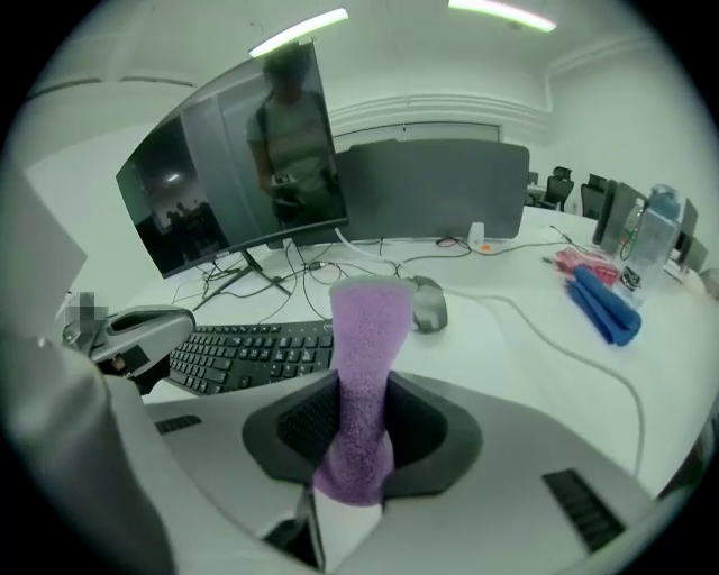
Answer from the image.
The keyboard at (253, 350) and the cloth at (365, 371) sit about 18.9 centimetres from each other.
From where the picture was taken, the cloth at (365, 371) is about 8.9 centimetres away.
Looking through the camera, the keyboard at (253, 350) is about 19.8 centimetres away.
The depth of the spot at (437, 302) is 21.2 centimetres.
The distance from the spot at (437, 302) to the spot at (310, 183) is 29.2 centimetres.
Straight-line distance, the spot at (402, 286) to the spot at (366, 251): 35.4 centimetres.
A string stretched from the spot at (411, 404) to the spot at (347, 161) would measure 45.8 centimetres.
